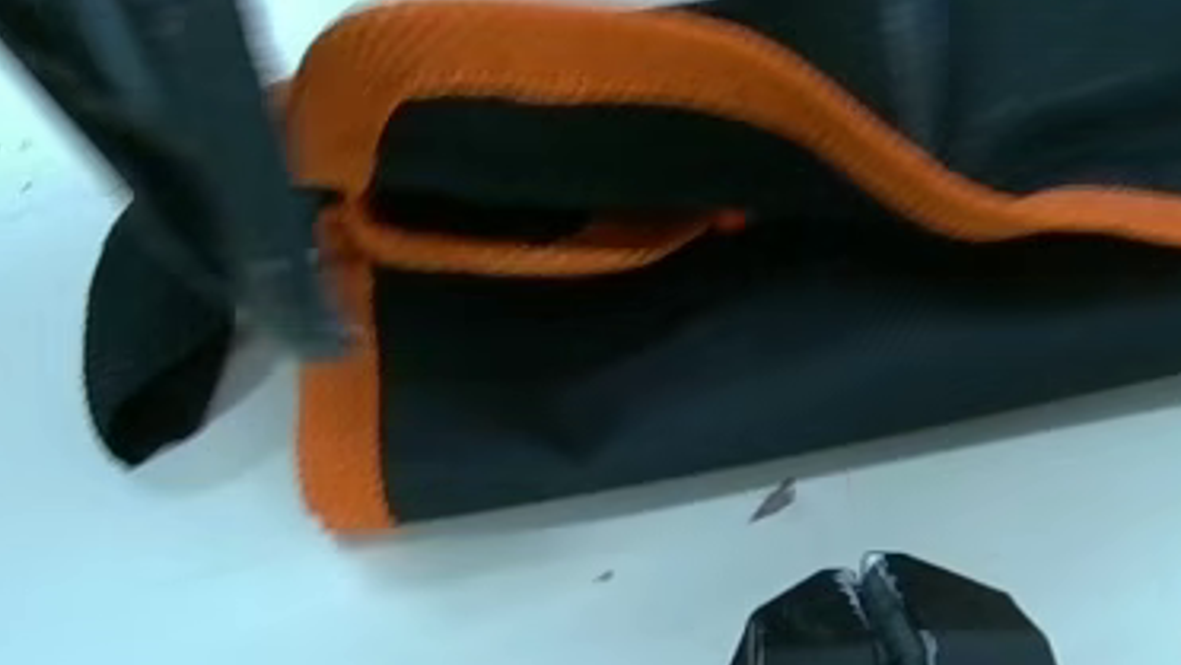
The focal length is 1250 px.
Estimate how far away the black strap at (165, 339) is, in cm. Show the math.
Real span: about 1.8 cm
Opposite edges: (88, 330), (230, 347)
Span in the image = sqrt((230 - 88)^2 + (347 - 330)^2) = 143 px
Distance = focal length * real span / span in the image = 1250 * 1.8 / 143 = 15.7 cm
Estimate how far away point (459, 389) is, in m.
0.144
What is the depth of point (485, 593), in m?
0.146
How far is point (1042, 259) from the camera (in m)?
0.148
